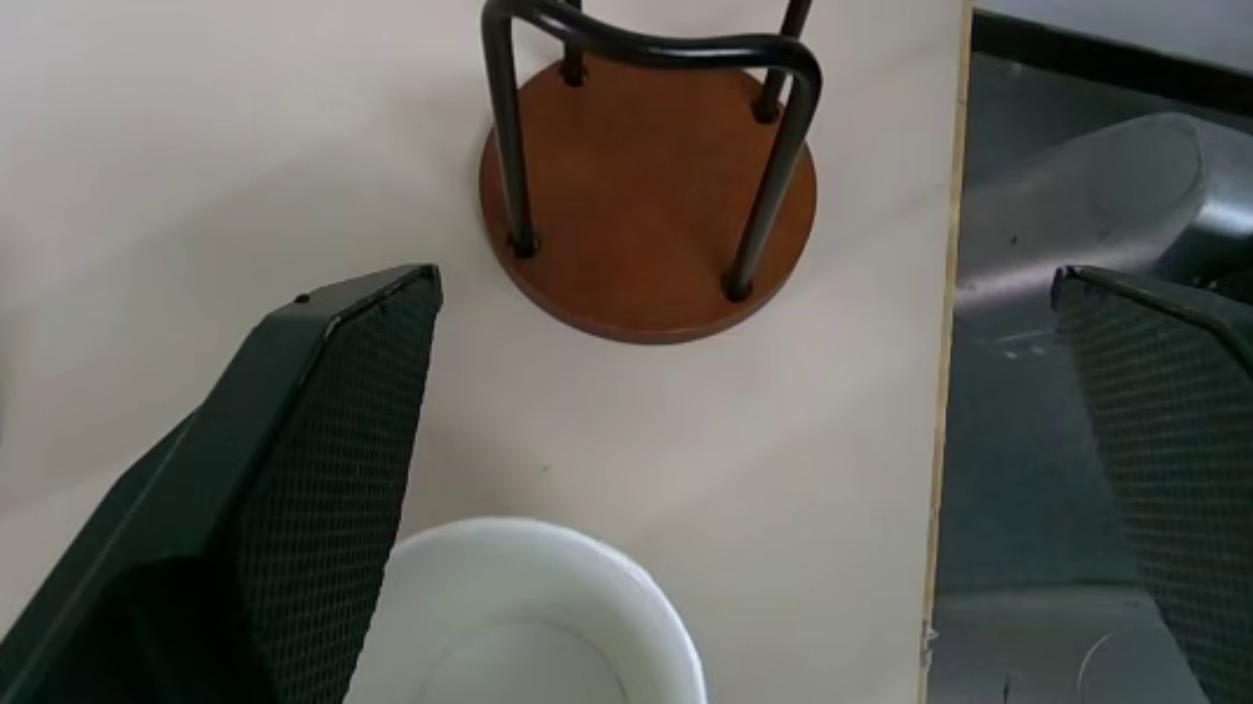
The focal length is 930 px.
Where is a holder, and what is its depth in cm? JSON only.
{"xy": [637, 179], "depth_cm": 29.0}
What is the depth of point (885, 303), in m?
0.285
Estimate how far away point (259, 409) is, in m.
0.068
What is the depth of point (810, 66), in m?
0.174
